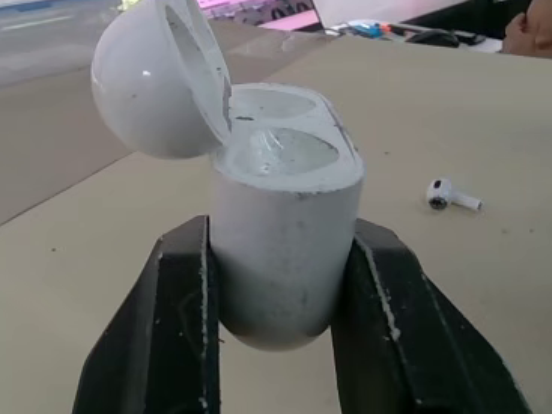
Can you tell if the white earbud case located at 279,232 is more than 110 millimeters away from the camera? (Y/N) N
I'd like the distance from the camera to point 148,280. Answer in millimetres. 76 millimeters
Tell me how far it is between point 245,113 and the white earbud case located at 279,232. Answer in millimetres. 27 millimeters
How far off is point 334,178 from whoever took this picture? Answer in millimetres. 75 millimeters
What's the camera's distance to point 245,113? Answer in millimetres. 93 millimeters
